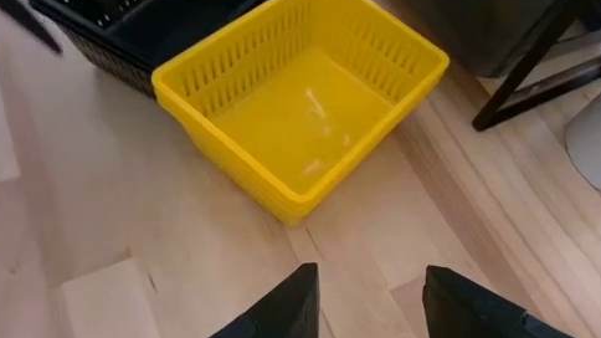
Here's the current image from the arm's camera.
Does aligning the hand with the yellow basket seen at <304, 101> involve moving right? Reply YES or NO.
NO
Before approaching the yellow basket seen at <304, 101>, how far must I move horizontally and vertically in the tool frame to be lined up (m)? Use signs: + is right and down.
[-0.038, -0.024]
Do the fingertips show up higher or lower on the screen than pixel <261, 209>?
lower
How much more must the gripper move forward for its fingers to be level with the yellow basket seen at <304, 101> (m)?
0.229
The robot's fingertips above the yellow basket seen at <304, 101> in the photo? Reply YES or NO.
NO
